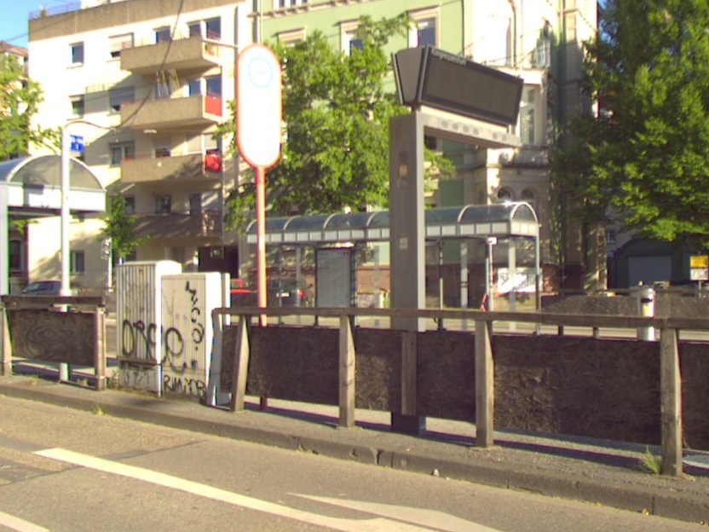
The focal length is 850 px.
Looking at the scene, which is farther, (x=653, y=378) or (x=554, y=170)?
(x=554, y=170)

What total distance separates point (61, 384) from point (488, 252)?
12.1m

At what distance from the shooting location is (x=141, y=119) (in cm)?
4189

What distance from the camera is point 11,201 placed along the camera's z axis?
1158 centimetres

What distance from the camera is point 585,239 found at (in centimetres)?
4083

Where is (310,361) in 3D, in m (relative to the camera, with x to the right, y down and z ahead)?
(-0.40, 0.84, 7.71)

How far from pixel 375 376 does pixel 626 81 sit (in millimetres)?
29745

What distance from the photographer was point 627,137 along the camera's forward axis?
34987 mm

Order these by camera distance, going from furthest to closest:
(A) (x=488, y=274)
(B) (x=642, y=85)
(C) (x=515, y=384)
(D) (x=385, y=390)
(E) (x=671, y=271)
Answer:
(E) (x=671, y=271) > (B) (x=642, y=85) > (A) (x=488, y=274) > (D) (x=385, y=390) > (C) (x=515, y=384)

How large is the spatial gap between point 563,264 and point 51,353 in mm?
32692

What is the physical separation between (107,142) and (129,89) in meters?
2.99

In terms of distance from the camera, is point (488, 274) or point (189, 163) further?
point (189, 163)

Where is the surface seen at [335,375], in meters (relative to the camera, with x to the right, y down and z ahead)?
(-0.17, 0.95, 7.56)

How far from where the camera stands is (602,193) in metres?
30.3

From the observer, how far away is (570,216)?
108 feet

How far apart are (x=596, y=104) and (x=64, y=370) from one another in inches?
1254

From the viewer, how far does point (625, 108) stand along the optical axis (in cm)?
3068

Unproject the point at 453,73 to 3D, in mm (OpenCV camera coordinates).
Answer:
(860, -1623, 7374)

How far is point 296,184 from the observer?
106 ft

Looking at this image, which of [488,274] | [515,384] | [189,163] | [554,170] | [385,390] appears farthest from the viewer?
[189,163]

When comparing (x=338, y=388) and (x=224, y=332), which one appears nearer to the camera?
(x=338, y=388)

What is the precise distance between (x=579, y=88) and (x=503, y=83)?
33218mm

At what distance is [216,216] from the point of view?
41.1 m
